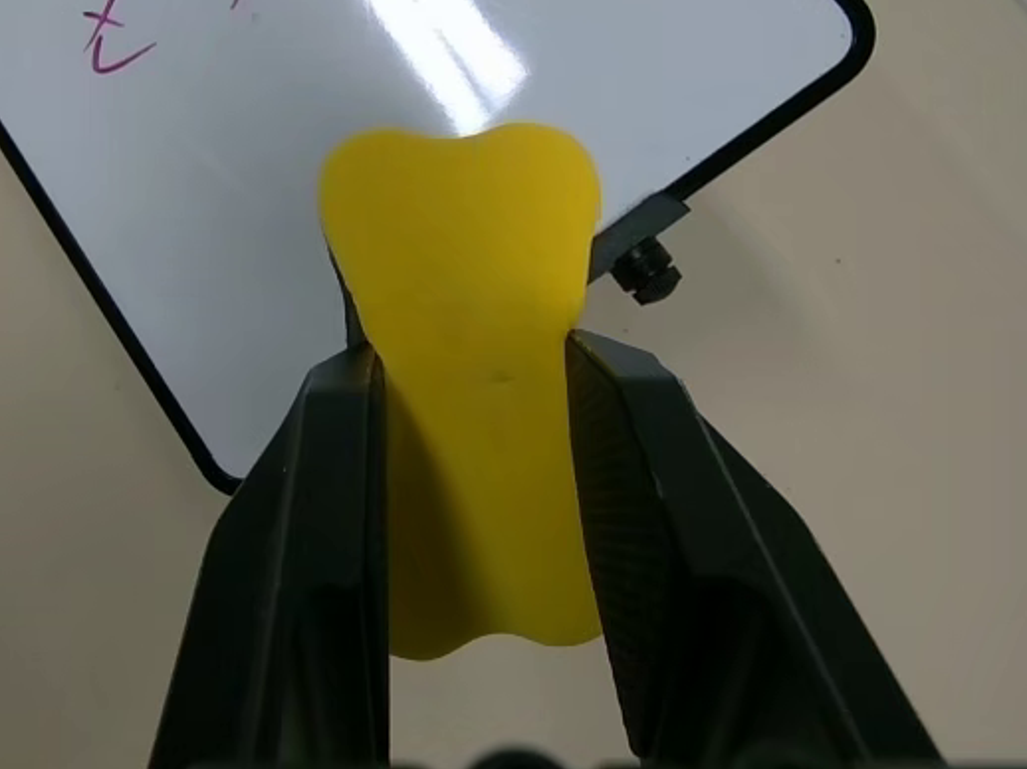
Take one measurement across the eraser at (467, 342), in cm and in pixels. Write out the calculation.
Actual size ≈ 6.3 cm
Edges: (456, 136), (484, 635)
Size in pixels = √((484 − 456)² + (635 − 136)²) = 500 px
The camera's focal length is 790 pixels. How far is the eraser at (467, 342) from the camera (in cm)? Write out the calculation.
Distance from the camera = focal length × actual size / size in pixels = 790 × 6.3 / 500 = 10.0 cm
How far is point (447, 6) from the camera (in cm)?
20.5
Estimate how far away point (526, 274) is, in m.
0.099
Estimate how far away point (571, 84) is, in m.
0.200
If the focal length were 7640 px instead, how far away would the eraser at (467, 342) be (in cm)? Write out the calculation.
Distance from the camera = focal length × actual size / size in pixels = 7640 × 6.3 / 500 = 96.3 cm
